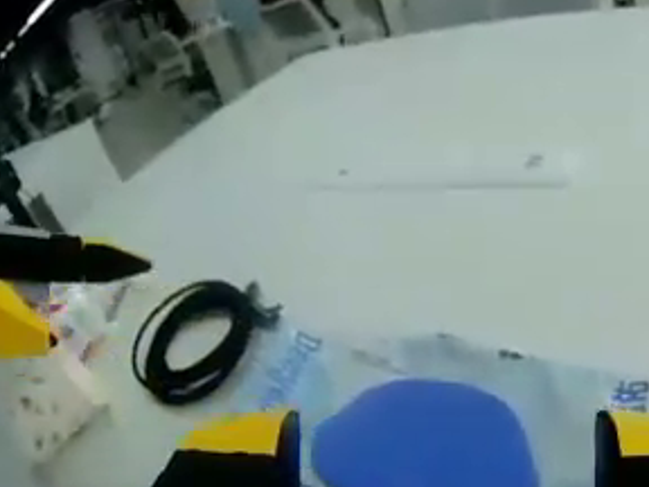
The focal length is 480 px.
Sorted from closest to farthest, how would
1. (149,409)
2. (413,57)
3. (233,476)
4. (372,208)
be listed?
(233,476)
(149,409)
(372,208)
(413,57)

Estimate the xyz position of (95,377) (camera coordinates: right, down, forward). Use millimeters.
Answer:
(-204, 117, 371)

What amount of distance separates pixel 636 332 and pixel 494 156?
0.239 m

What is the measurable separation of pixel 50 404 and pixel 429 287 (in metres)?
0.288

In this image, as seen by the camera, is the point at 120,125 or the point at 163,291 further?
the point at 120,125

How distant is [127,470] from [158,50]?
5331 millimetres

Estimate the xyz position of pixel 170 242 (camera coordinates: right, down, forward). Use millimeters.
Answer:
(-179, 1, 530)

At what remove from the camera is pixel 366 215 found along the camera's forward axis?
0.414 m

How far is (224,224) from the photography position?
20.19 inches

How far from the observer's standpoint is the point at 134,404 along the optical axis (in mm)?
328

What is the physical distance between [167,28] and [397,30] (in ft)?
9.178

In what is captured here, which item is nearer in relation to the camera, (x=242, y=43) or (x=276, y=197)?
(x=276, y=197)

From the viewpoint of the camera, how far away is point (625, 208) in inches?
11.23

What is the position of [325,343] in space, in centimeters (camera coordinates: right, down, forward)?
(-0.1, 5.9, 27.7)

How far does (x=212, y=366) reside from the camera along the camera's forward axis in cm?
31.2

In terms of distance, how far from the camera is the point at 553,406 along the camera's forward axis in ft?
0.619

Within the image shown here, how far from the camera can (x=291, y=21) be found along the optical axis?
269.1 centimetres

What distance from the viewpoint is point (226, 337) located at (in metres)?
0.329

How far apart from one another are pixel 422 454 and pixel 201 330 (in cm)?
22.0

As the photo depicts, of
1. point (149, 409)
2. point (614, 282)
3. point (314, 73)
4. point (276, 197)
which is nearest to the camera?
point (614, 282)

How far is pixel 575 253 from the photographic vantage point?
0.275m

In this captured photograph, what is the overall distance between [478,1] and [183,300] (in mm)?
996

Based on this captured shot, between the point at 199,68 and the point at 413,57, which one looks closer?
the point at 413,57
